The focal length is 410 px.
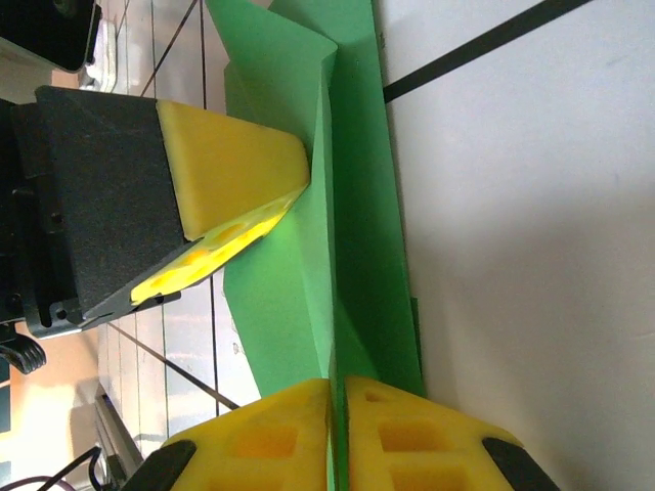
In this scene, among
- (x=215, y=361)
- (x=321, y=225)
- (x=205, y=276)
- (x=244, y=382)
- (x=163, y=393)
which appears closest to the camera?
(x=321, y=225)

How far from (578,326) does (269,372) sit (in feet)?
0.344

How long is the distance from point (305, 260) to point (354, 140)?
0.038m

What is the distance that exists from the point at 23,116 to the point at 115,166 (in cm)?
3.5

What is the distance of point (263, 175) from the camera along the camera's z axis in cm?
10.7

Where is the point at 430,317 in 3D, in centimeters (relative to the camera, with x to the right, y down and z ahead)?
(2.2, 1.5, 8.7)

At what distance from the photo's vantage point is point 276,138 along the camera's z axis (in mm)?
111

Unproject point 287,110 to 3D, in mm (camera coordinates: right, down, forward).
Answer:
(-12, -43, 124)

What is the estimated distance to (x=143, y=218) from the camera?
0.097 m

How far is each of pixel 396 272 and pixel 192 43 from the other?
18.7 cm

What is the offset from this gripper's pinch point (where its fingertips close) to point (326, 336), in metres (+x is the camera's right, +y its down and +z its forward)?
(-0.002, -0.011, 0.019)

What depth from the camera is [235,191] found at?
0.333 feet

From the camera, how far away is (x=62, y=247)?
0.375 feet

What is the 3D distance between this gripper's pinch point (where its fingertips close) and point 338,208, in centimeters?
4.8

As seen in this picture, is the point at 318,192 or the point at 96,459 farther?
the point at 96,459

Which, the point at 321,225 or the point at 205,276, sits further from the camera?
the point at 205,276

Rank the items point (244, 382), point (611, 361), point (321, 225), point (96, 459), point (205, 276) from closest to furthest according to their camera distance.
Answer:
point (611, 361) → point (321, 225) → point (205, 276) → point (244, 382) → point (96, 459)

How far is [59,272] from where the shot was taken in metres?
0.115

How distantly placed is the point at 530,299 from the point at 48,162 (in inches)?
4.70

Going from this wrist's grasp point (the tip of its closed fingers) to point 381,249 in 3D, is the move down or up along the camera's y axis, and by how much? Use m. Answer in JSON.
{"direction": "up", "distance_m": 0.035}

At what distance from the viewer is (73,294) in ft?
0.376

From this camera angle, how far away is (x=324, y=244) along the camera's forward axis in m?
0.110

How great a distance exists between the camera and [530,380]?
0.069 meters

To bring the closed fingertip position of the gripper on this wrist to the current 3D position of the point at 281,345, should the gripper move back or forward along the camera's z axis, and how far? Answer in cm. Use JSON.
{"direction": "forward", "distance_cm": 4.3}

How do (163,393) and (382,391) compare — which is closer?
(382,391)

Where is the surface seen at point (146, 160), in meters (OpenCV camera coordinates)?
(-0.043, -0.022, 0.096)

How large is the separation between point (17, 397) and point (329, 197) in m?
0.722
